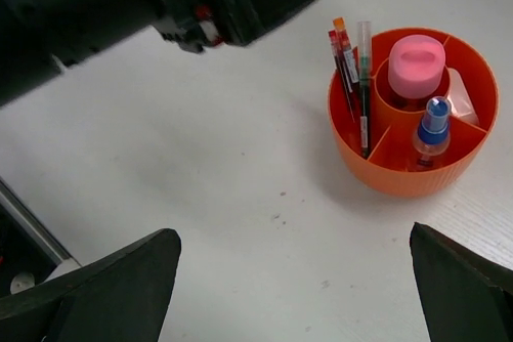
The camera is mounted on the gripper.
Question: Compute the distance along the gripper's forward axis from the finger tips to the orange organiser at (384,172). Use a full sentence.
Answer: Measured along the approach axis, the fingertips are short of the orange organiser at (384,172) by 0.147 metres.

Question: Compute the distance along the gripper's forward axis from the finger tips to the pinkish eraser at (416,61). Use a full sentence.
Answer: Measured along the approach axis, the fingertips are short of the pinkish eraser at (416,61) by 0.179 metres.

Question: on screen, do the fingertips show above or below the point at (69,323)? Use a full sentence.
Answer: The fingertips appear above the point at (69,323) in the 2D image.

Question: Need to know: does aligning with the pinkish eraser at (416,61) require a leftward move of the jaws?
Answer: No

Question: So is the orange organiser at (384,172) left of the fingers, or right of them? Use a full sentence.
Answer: The lateral correction needed for the orange organiser at (384,172) is to the right.

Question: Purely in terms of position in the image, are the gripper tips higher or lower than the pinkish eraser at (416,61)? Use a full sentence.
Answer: In the image, the gripper tips appear lower than the pinkish eraser at (416,61).

